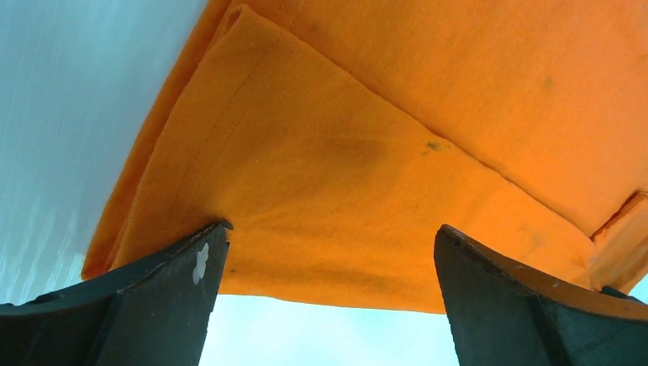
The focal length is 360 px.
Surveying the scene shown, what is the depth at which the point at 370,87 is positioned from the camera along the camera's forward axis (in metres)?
0.150

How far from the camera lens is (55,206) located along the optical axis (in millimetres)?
120

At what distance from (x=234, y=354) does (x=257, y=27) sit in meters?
0.172

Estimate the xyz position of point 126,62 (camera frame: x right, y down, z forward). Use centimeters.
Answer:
(-5.9, -3.6, 10.8)

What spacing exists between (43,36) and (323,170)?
0.103 metres

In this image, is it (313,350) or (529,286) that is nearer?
(529,286)

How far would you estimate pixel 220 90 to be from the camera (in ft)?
0.406

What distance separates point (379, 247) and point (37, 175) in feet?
0.501

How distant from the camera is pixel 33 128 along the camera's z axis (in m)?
0.106

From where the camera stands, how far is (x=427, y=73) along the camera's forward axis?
0.159 m

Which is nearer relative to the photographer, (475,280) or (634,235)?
(475,280)

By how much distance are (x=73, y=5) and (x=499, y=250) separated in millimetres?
275

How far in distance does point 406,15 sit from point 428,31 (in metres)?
0.014

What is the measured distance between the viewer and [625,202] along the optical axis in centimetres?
32.3

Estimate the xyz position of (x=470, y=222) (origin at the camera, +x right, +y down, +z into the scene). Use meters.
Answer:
(0.092, 0.025, 0.227)

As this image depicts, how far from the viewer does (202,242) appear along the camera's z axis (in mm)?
127

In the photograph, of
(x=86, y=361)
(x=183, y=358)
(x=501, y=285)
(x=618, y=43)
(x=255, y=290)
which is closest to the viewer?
(x=86, y=361)

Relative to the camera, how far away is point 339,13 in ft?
0.423

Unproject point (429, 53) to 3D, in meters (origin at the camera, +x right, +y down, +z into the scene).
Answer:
(0.045, -0.055, 0.154)

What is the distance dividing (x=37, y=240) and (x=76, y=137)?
41 mm

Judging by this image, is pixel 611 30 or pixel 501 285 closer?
pixel 501 285

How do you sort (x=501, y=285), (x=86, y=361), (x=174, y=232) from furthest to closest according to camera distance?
(x=174, y=232)
(x=501, y=285)
(x=86, y=361)

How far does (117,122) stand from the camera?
0.115 metres
